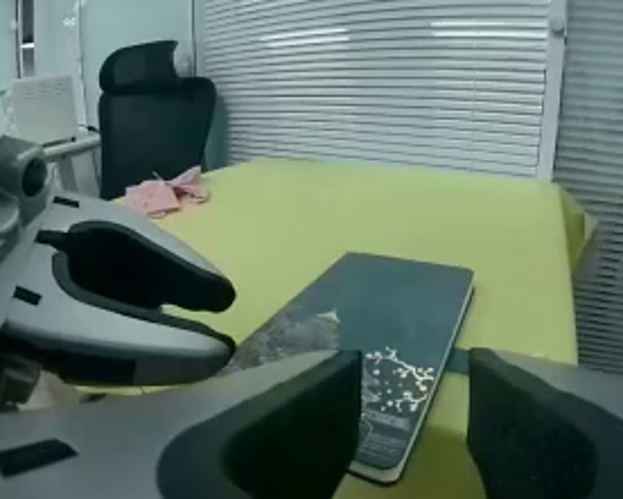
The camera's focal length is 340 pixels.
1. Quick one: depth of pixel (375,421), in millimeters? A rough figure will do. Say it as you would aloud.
One hundred eighty-nine millimetres
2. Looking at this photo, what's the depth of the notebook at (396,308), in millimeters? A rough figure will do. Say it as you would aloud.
Two hundred seventy-five millimetres
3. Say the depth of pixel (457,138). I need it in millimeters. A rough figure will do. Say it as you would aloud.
Six hundred forty-three millimetres
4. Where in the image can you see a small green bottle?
Not visible
